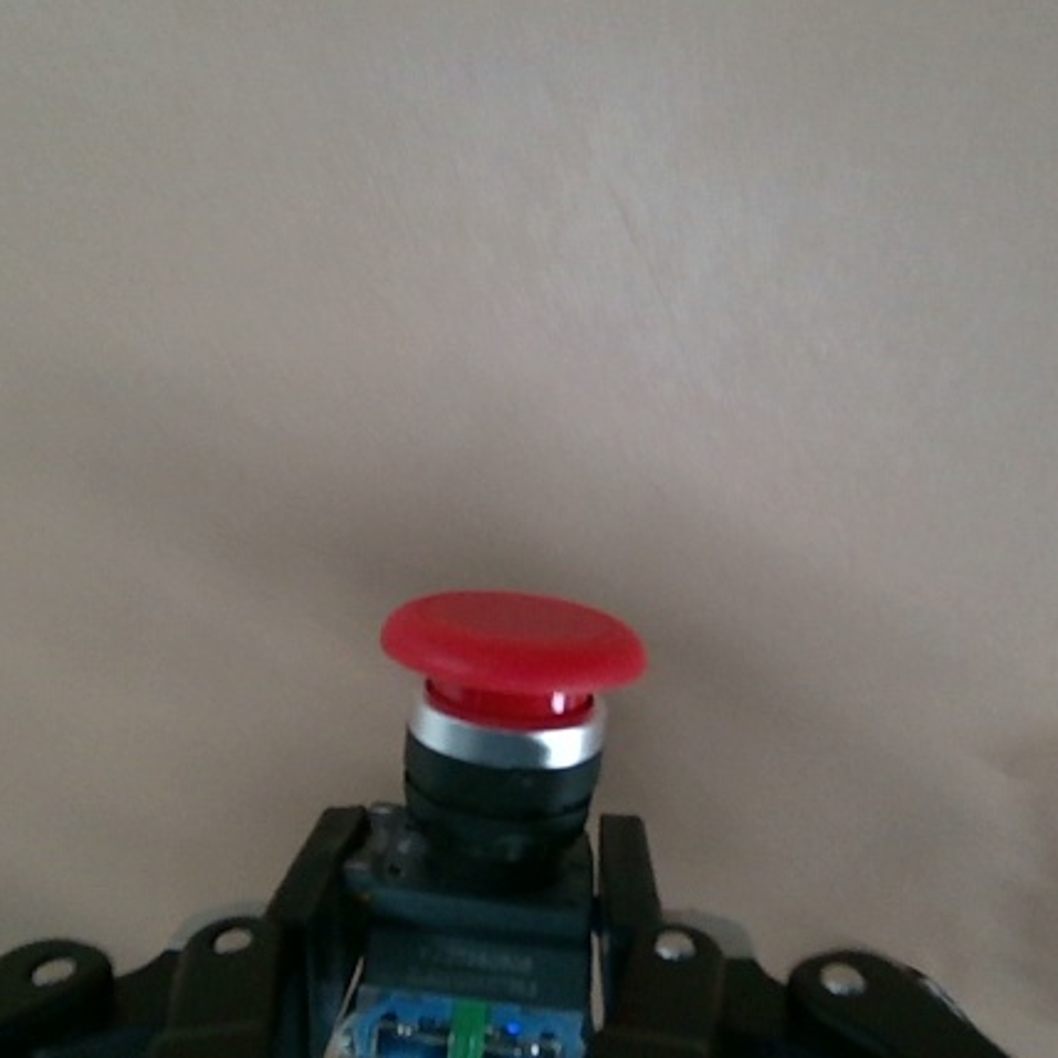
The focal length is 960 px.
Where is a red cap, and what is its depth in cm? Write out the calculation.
Position in the image: (507, 658)
Endpoints: (399, 660), (643, 660)
Size in pixels = 643 - 399 = 244 px
Actual size ≈ 3.7 cm
Distance from the camera = focal length · actual size / size in pixels = 960 · 3.7 / 244 = 14.6 cm
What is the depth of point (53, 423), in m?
0.251
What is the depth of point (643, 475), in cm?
24.5
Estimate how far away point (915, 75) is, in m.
0.229
